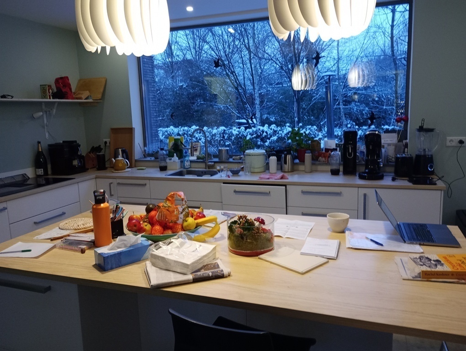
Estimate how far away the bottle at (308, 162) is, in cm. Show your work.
Opposite edges: (308, 150), (308, 172)
Physical size across the line of sight ≈ 21.9 cm
Size in pixels = 172 - 150 = 22 px
Focal length ≈ 380 px
Depth = focal length · physical size / size in pixels = 380 · 21.9 / 22 = 378.3 cm
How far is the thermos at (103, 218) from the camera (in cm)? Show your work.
Opposite edges: (99, 189), (103, 246)
Physical size across the line of sight ≈ 27.2 cm
Size in pixels = √((103 - 99)² + (246 - 189)²) = 57 px
Depth = focal length · physical size / size in pixels = 380 · 27.2 / 57 = 181.3 cm
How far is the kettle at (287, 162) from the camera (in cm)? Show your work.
Opposite edges: (288, 150), (289, 172)
Physical size across the line of sight ≈ 22.4 cm
Size in pixels = √((289 - 288)² + (172 - 150)²) = 22 px
Depth = focal length · physical size / size in pixels = 380 · 22.4 / 22 = 386.9 cm
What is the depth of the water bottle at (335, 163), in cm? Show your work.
Opposite edges: (334, 148), (334, 175)
Physical size across the line of sight ≈ 25.5 cm
Size in pixels = 175 - 148 = 27 px
Depth = focal length · physical size / size in pixels = 380 · 25.5 / 27 = 358.9 cm
